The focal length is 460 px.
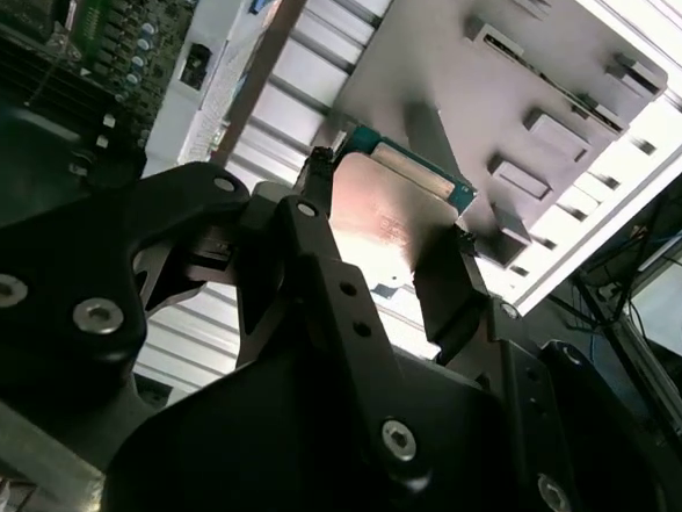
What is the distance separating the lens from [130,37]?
1.103 feet

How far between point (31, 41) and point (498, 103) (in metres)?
0.361

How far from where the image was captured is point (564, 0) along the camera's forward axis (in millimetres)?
321

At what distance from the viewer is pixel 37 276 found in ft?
0.214

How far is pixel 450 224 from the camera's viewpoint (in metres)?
0.147

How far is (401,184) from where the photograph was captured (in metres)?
0.139

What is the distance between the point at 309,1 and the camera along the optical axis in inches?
13.25

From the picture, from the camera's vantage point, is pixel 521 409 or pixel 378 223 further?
pixel 378 223

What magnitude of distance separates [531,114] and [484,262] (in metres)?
0.157

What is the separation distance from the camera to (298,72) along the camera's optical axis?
0.366 meters

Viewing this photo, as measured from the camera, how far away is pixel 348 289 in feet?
0.289

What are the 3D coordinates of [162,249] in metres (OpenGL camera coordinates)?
(-0.034, 0.001, -0.090)

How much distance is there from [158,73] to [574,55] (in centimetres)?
31.9

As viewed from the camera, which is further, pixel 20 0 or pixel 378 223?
pixel 20 0

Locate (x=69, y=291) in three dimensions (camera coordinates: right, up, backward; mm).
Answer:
(-39, -5, -66)

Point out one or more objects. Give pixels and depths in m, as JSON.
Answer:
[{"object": "cpu", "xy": [386, 208], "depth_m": 0.143}]

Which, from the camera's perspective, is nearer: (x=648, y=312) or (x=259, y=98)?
(x=259, y=98)

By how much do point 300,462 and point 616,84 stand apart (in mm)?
400
